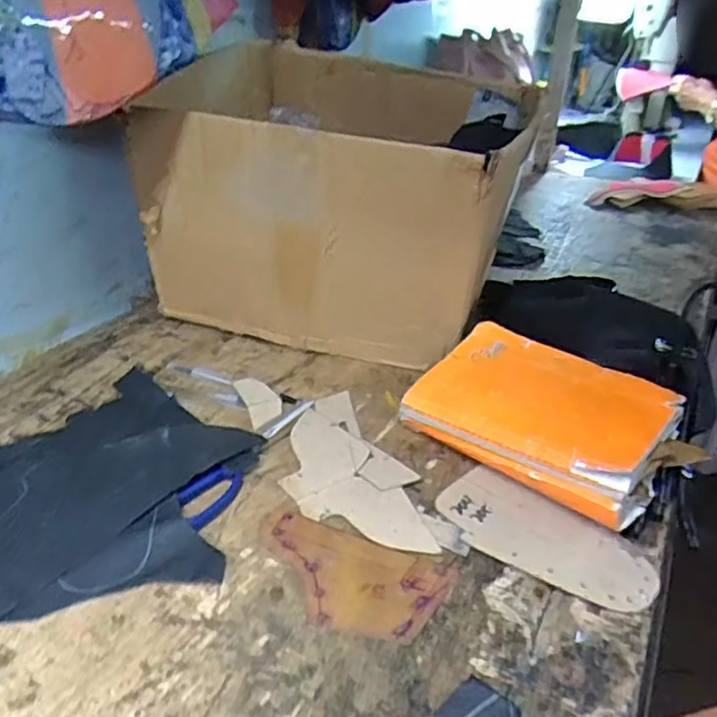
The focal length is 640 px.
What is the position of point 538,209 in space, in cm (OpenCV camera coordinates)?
(31.0, -25.6, 109.7)

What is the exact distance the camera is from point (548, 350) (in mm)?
591

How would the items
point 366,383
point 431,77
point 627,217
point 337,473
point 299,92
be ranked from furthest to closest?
point 627,217 > point 299,92 > point 431,77 > point 366,383 > point 337,473

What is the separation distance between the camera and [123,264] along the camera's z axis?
0.77 m

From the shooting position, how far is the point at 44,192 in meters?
0.65

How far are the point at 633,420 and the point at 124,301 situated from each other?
588 millimetres

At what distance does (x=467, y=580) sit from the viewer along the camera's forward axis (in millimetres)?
438

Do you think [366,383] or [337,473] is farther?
[366,383]

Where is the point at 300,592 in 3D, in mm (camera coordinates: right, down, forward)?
(-39, 156, 427)

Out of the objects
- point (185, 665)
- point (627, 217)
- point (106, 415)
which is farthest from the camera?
point (627, 217)

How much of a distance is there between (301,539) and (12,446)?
0.27m

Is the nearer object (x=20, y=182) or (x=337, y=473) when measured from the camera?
(x=337, y=473)

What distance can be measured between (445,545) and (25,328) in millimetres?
485

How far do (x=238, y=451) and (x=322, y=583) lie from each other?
14.4 cm

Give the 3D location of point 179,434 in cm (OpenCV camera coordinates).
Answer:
(-15.3, 6.5, 54.6)

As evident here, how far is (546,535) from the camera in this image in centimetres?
47.4

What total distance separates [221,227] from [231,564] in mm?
331

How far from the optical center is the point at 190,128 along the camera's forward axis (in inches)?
23.59

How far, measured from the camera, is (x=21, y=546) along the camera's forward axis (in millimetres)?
450

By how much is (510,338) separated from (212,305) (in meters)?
0.32

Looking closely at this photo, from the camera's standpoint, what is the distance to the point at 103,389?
62.5cm

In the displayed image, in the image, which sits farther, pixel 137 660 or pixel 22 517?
pixel 22 517

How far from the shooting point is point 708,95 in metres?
1.39
